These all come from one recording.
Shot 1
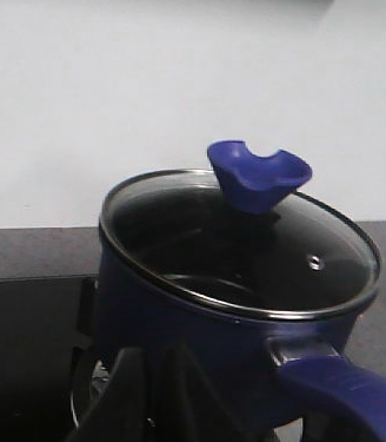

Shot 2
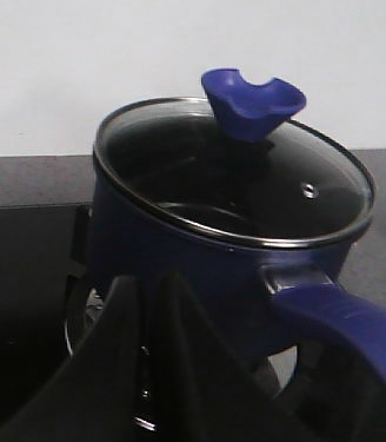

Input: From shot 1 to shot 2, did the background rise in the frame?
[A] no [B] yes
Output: B
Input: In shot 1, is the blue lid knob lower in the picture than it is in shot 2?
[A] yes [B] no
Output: A
